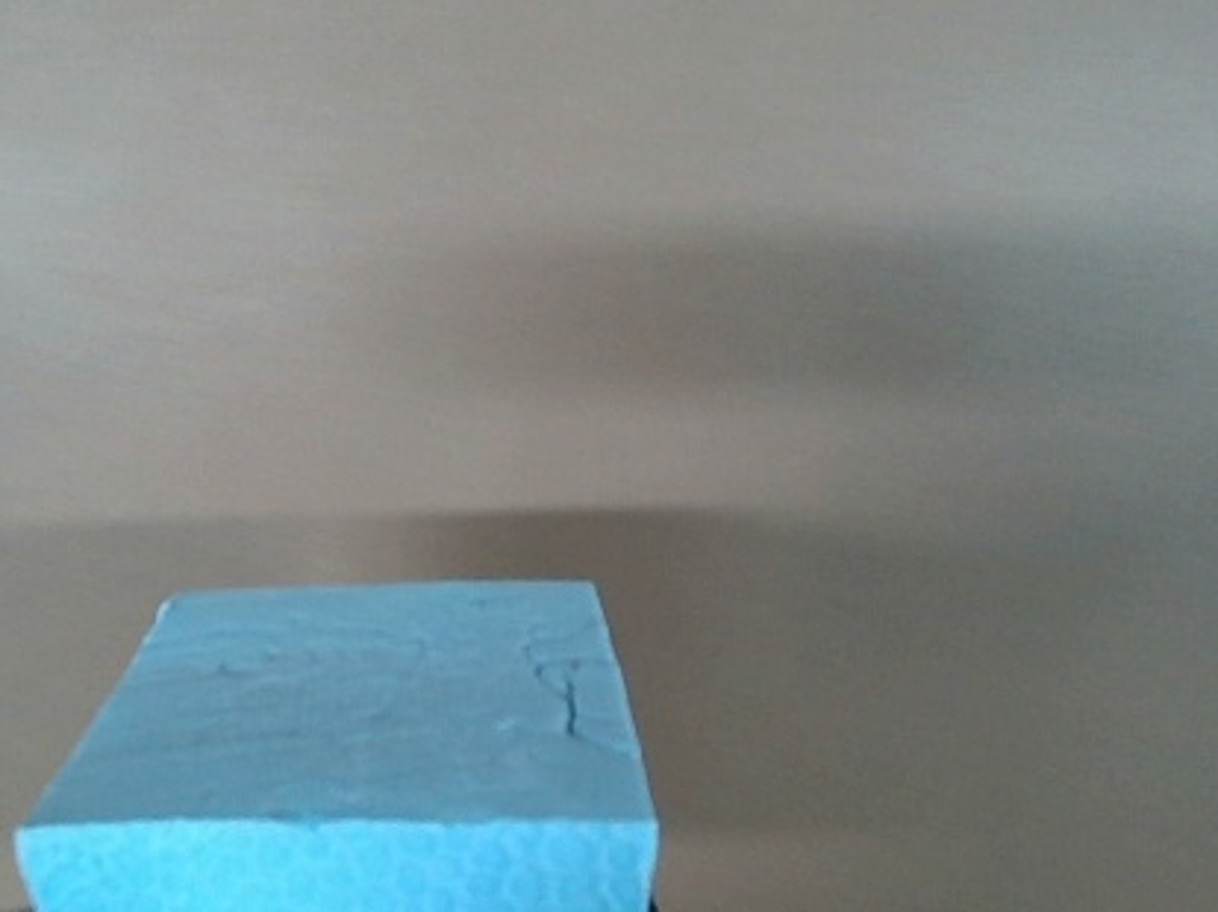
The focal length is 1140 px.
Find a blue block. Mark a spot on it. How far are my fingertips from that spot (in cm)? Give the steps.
Where the fingertips would meet: at (381, 902), depth ≈ 16.4 cm
Blue block: at (389, 775), depth ≈ 11.9 cm
Forward = object depth - fingertip depth = 11.9 - 16.4 = -4.5 cm
Right of the fingertips ≈ 0.4 cm
Down from the fingertips ≈ -3.0 cm
Straight-line distance = √(forward² + right² + down²) = √((-4.5)² + 0.4² + (-3.0)²) = 5.4 cm
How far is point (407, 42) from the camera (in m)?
0.211
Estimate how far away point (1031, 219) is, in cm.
21.4
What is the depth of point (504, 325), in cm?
22.0
